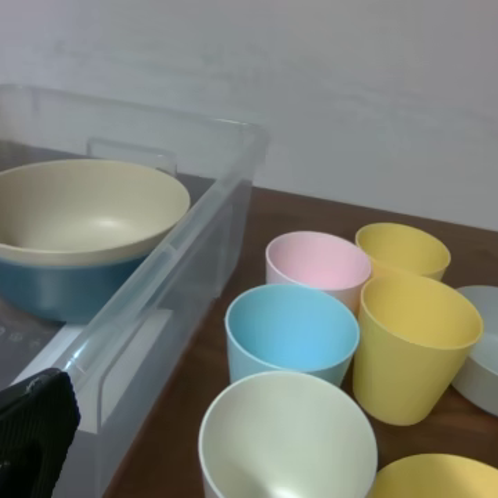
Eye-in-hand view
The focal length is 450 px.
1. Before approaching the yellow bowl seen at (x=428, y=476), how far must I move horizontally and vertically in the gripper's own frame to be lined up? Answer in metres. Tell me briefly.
You'd move 0.074 m right and 0.132 m down.
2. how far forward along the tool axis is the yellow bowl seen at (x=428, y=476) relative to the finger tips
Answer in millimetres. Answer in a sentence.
The forward offset of the yellow bowl seen at (x=428, y=476) from the gripper's fingertips along the tool axis is 89 mm.
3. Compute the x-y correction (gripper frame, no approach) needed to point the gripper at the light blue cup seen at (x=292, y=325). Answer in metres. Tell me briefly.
Move the gripper 0.005 m right and 0.099 m down.
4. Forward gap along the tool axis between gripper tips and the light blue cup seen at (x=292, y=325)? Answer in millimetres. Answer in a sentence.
In the pointing direction, the distance still to close between the jaws and the light blue cup seen at (x=292, y=325) is 176 mm.
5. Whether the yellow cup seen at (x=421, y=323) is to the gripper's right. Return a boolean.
true
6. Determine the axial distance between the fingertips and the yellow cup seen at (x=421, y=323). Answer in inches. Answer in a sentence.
The yellow cup seen at (x=421, y=323) lies ahead of the gripper tips, along the gripper axis, by 7.8 in.
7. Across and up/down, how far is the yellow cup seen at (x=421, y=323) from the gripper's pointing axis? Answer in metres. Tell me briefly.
Shift 0.097 m right and 0.112 m down.
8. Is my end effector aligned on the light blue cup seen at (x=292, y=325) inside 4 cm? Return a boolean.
false
